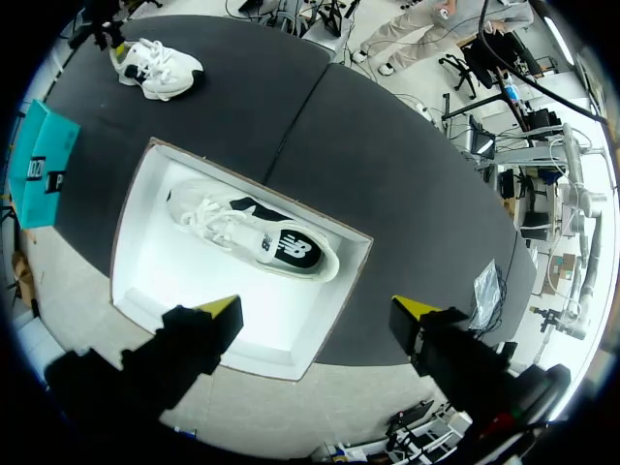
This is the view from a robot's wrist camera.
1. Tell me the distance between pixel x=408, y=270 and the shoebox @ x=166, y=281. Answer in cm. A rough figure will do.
Best guess: 54 centimeters.
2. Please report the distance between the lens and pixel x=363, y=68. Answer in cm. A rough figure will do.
Depth: 118 centimeters.
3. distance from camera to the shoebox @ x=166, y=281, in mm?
Around 310 millimeters.
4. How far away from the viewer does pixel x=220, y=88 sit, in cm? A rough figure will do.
It's about 31 centimeters away.
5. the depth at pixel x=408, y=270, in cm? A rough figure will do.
I'd say 46 centimeters.
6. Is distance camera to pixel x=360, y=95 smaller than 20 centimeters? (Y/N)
N
